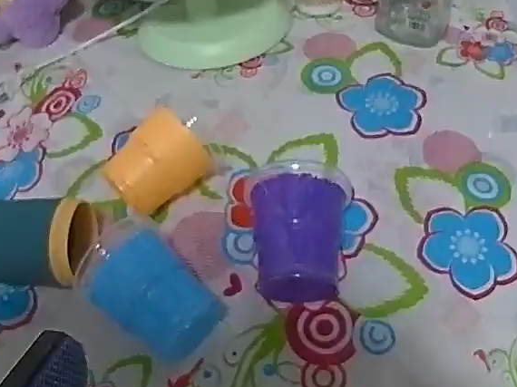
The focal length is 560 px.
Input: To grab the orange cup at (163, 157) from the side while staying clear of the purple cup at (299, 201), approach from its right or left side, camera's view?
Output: left
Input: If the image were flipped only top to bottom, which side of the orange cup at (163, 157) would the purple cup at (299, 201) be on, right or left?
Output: right
